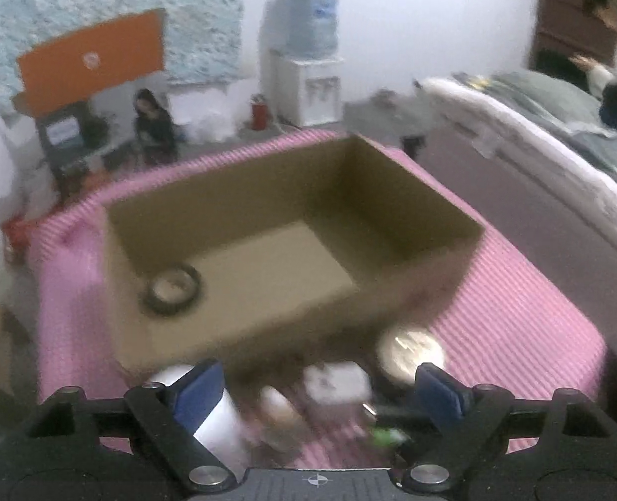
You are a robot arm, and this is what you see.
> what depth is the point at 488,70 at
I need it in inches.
91.6 in
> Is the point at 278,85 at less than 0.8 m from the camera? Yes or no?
no
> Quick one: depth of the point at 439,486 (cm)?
5.5 cm
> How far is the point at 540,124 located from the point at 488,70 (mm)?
2171 mm
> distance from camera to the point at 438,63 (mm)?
2121 mm
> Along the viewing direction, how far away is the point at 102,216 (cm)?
32.1 cm
